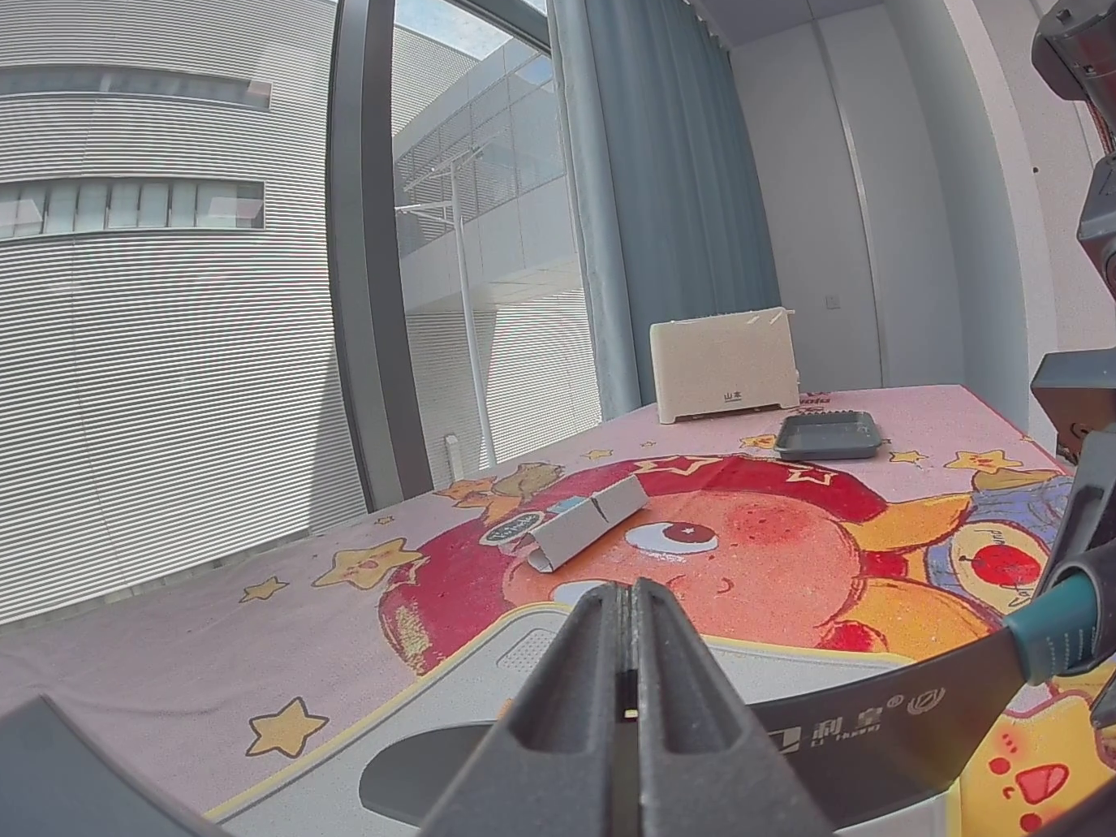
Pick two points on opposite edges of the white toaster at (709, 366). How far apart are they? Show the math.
Physical span: about 22.2 cm
Edges: (654, 374), (794, 356)
Span in the image = sqrt((794 - 654)^2 + (374 - 356)^2) = 141 px
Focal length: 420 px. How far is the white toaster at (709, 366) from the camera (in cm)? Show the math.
Distance = focal length * physical span / span in the image = 420 * 22.2 / 141 = 66.1 cm
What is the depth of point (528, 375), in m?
1.114
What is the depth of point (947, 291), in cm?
207.8
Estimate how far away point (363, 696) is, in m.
0.138
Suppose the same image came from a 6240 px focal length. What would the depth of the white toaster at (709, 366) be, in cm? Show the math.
Distance = focal length * physical span / span in the image = 6240 * 22.2 / 141 = 982.5 cm
